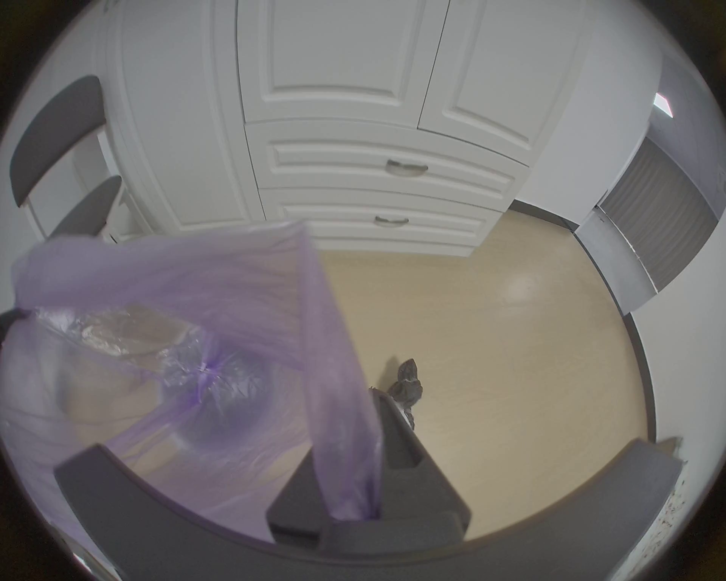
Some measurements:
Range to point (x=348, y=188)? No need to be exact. 50 cm
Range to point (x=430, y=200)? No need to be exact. 54 cm
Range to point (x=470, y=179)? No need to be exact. 48 cm
